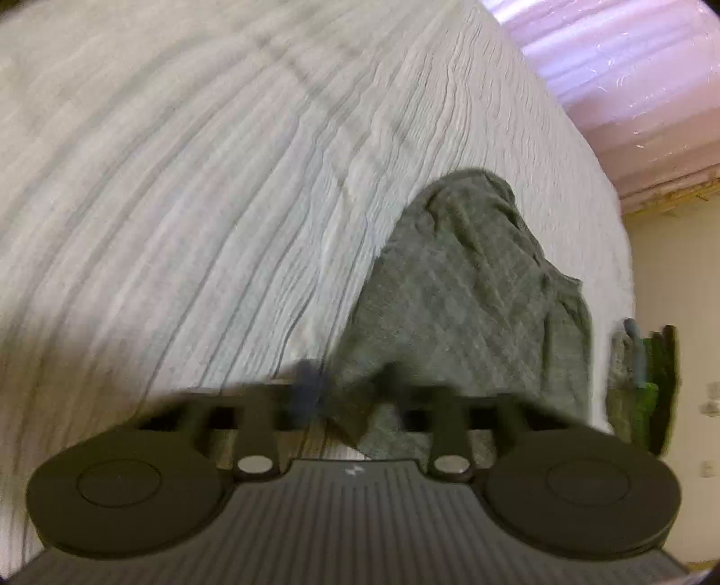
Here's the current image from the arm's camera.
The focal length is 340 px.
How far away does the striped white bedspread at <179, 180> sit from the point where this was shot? About 12.8 centimetres from the camera.
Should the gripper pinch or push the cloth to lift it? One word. Pinch
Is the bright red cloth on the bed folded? The cloth is grey-green, not red.
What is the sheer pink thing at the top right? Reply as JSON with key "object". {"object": "curtain"}
